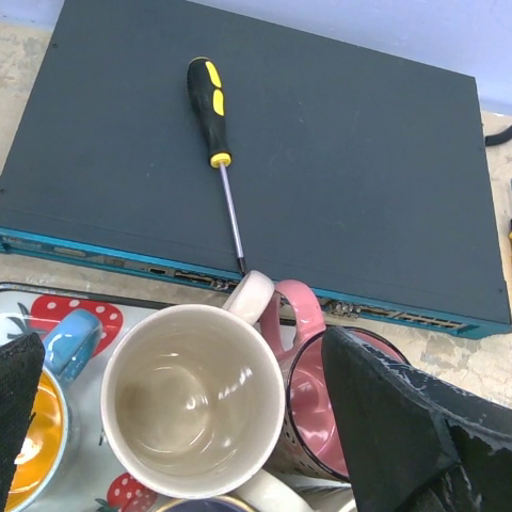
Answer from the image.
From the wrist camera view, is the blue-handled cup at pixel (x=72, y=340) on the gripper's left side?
yes

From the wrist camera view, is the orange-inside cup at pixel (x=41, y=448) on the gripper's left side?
yes

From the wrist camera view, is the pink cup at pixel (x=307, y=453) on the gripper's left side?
no

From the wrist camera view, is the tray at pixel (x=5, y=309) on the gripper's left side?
yes

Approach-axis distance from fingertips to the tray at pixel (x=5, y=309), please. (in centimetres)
around 12.8 cm

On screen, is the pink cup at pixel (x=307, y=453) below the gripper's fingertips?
yes

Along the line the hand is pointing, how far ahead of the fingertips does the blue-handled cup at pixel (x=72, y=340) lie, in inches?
around 2.4 in

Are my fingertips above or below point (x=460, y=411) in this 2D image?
above

